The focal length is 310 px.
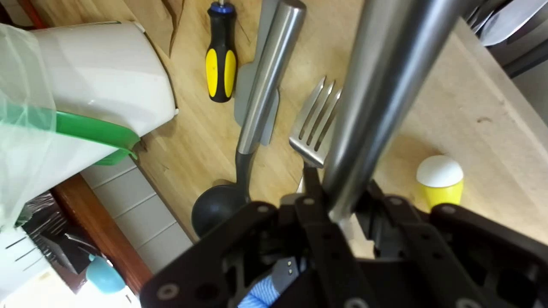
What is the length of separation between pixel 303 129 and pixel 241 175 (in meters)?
0.135

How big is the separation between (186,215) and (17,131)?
1.285 feet

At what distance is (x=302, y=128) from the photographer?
27.7 cm

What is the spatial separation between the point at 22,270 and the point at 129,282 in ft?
0.665

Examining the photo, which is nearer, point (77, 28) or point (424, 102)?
point (424, 102)

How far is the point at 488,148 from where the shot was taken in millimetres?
197

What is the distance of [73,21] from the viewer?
0.530 meters

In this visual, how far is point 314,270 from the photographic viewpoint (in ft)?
0.276

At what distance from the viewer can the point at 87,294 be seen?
59.3cm

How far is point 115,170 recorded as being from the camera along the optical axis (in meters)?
0.706

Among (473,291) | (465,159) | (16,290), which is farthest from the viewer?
(16,290)

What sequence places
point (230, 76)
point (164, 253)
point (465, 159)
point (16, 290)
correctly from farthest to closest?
point (164, 253)
point (16, 290)
point (230, 76)
point (465, 159)

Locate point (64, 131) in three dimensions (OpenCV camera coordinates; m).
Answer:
(-0.203, -0.023, 0.301)

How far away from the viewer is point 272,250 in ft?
0.393

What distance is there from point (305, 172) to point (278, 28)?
13.3 centimetres

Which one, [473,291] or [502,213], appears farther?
[502,213]

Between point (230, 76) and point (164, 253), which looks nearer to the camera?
point (230, 76)

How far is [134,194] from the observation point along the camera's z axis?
0.705 m

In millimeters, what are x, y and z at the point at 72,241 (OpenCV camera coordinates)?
(-326, 140, 504)

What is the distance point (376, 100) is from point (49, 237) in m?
0.581

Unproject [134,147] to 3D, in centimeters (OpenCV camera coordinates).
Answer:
(-29.0, -1.6, 64.4)

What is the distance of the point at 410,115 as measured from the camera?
22.0 centimetres

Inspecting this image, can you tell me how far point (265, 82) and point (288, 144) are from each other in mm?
77
